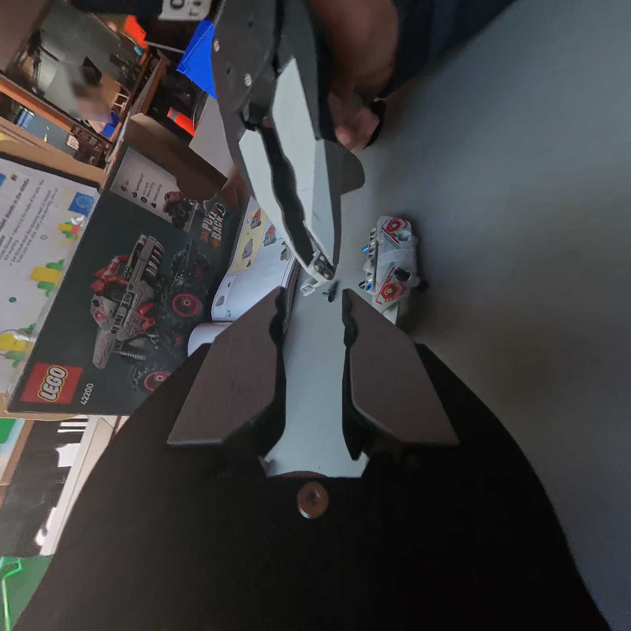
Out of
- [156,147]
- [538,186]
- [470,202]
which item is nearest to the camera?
[538,186]

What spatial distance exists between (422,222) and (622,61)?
118mm

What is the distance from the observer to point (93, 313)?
0.774 ft

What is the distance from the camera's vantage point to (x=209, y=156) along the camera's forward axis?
552 mm

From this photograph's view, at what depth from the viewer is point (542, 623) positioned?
3.7 centimetres

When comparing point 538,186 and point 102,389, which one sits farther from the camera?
point 102,389

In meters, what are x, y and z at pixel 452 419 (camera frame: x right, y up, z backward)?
(0.035, -0.027, -0.068)

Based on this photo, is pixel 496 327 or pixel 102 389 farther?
pixel 102 389

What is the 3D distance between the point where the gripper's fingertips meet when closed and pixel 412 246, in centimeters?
7.2

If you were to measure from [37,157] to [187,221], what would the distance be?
0.259 m

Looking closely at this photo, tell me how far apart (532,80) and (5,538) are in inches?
84.49

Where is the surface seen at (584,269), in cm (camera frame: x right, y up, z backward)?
(12.4, 2.1, -12.2)

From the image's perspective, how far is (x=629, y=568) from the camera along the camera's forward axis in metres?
0.091

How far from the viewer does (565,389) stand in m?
0.114

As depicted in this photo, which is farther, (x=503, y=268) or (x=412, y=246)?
(x=412, y=246)

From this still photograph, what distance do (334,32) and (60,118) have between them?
21.569ft

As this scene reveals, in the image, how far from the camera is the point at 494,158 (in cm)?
16.4

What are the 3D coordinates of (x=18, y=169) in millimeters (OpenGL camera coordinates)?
(-390, 192, -349)

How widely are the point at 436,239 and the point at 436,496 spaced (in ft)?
0.522

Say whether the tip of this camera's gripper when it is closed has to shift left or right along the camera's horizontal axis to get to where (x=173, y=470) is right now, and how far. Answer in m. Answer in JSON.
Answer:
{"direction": "left", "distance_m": 0.031}

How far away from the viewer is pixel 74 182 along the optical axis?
1.215ft

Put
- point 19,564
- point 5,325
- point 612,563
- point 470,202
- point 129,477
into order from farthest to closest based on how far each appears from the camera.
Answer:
1. point 5,325
2. point 19,564
3. point 470,202
4. point 612,563
5. point 129,477

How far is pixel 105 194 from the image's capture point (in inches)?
9.88

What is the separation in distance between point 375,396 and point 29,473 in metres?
2.101

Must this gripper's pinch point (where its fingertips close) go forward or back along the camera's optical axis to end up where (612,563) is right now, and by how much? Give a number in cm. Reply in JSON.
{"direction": "back", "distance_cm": 5.9}

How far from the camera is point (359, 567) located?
42 millimetres

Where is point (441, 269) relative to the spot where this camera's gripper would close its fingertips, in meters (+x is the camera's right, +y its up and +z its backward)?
(0.079, 0.013, -0.012)
